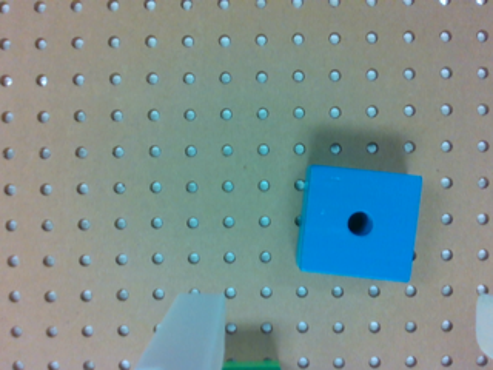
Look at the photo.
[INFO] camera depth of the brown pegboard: 32.8 cm.
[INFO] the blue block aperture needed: 7.0 cm.
